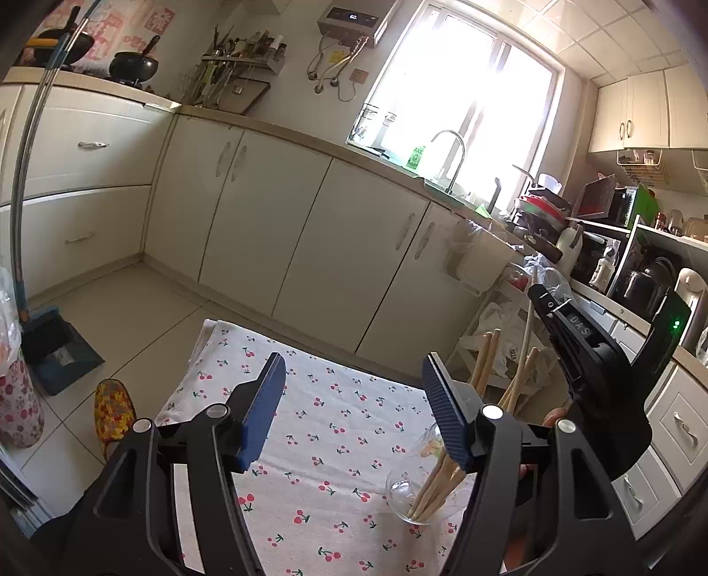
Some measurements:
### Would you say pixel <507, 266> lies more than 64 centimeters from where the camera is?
Yep.

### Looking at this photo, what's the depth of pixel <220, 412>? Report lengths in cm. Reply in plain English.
Estimated at 7.2 centimeters.

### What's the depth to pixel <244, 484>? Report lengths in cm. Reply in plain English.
Roughly 17.2 centimeters from the viewpoint.

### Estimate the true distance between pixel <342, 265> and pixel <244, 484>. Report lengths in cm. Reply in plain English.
I'd say 86.0 centimeters.

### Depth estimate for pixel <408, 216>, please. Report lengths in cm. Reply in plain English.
91.7 centimeters.

